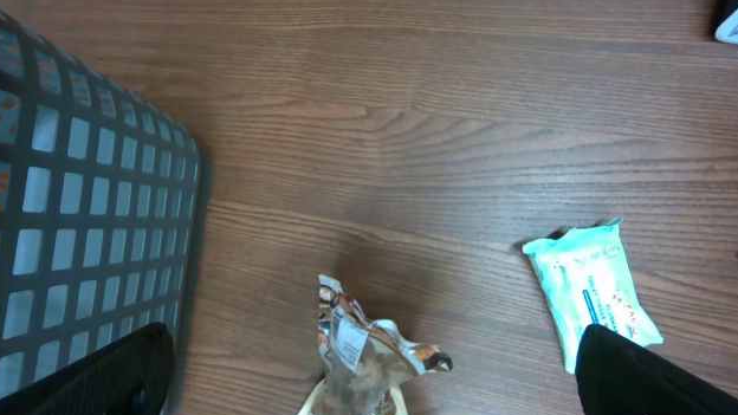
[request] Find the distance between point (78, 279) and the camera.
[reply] around 10.0 in
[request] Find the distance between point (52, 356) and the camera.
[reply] around 9.5 in
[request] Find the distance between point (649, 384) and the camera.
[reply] around 2.6 in
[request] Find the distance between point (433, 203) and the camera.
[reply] around 15.1 in
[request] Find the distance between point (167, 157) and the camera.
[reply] around 13.0 in
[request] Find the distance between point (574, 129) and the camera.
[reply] around 14.4 in
